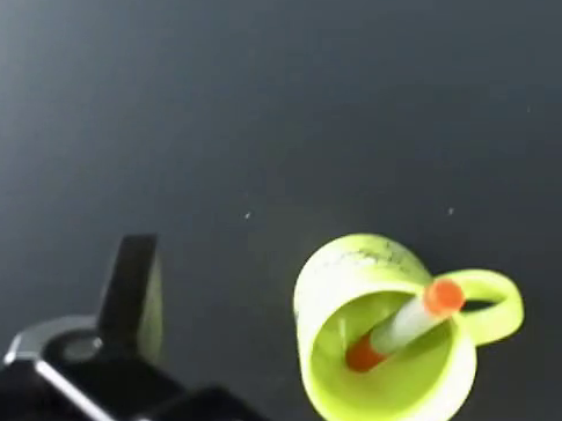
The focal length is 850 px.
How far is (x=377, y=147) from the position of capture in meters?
0.502

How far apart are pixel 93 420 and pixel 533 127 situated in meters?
0.442

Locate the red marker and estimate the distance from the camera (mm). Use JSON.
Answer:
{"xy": [406, 324], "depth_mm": 417}

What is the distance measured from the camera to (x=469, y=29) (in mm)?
487

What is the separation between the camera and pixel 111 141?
49.5 centimetres

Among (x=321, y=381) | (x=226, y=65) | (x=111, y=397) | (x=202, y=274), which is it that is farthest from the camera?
(x=202, y=274)

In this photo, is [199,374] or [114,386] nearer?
[114,386]

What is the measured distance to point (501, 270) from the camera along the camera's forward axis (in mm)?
526

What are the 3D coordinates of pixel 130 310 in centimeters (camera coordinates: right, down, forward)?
(-2.3, 1.5, 12.8)

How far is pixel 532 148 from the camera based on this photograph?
50.7cm

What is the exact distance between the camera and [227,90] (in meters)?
0.489

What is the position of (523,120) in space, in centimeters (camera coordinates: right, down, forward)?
(14.0, -5.3, 50.2)

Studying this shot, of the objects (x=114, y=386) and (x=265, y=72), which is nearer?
(x=114, y=386)

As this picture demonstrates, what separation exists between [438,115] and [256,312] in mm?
162

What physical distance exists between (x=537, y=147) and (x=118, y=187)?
0.813 ft

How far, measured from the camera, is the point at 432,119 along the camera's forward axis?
19.67 inches

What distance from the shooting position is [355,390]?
0.469 metres

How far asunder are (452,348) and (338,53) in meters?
0.176
